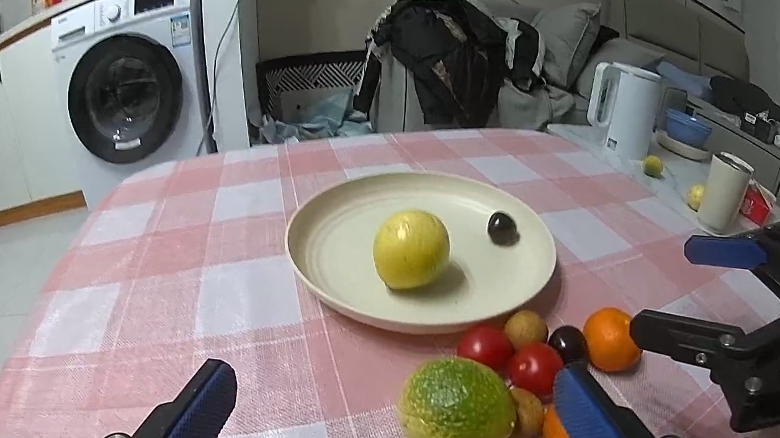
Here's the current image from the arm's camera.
<question>Would a 30 mm slot accommodate the yellow fruit seen at (411,249) widthwise? Format: JSON</question>
<answer>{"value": false}</answer>
<question>What's the camera's distance to the small dark plum seen at (503,227)? Give it in mm. Format: JSON</question>
<answer>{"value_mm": 293}</answer>
<question>Who's closer to the camera, the white kettle seen at (624,109) or the washing machine seen at (125,96)? Format: JSON</question>
<answer>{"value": "white kettle"}</answer>
<question>So which is further, the yellow fruit seen at (411,249) or the green fruit seen at (458,410)? Format: JSON</question>
<answer>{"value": "yellow fruit"}</answer>
